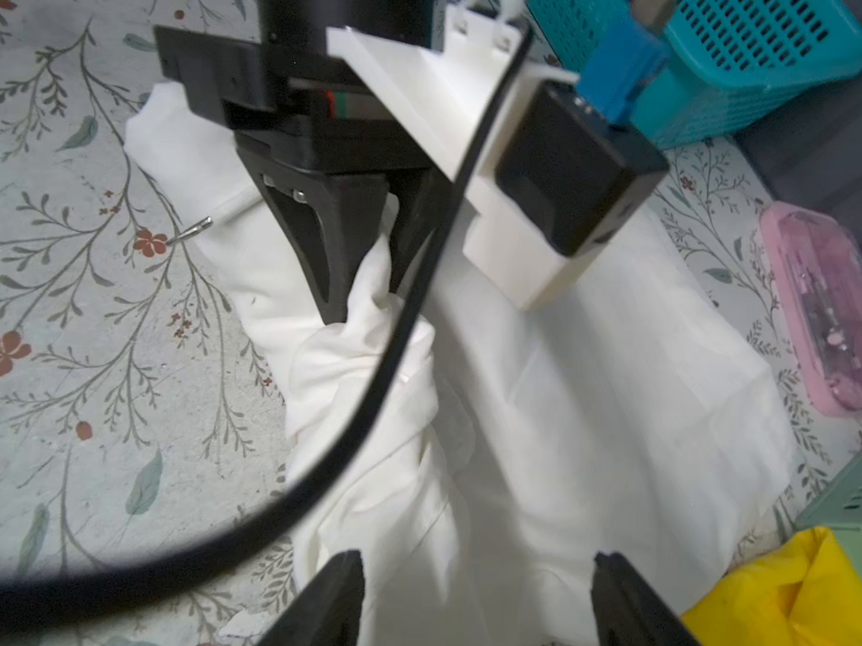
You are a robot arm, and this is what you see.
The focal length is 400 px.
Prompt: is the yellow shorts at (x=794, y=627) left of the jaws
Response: no

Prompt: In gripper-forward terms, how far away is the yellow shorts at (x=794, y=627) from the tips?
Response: 3.4 inches

